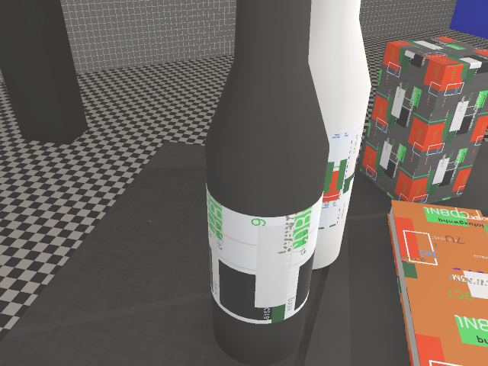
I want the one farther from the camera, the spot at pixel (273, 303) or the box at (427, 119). the box at (427, 119)
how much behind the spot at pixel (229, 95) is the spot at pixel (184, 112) Around 211.7 cm, I think.
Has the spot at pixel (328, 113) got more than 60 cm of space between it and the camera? no
